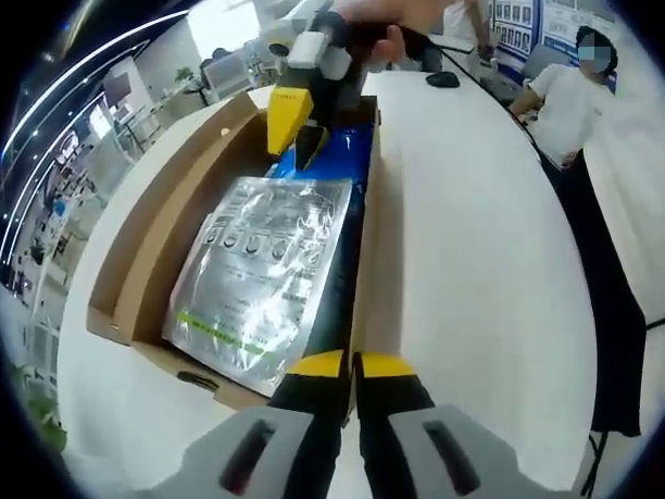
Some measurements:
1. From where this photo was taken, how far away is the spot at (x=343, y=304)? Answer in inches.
5.8 in.
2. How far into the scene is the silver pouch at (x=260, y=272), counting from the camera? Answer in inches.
5.8 in.
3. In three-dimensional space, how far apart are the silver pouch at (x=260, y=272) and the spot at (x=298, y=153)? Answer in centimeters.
11.0 cm.
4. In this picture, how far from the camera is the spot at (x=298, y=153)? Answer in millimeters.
191 mm.
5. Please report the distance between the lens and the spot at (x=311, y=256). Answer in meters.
0.146 m.
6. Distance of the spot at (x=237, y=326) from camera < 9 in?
Yes.
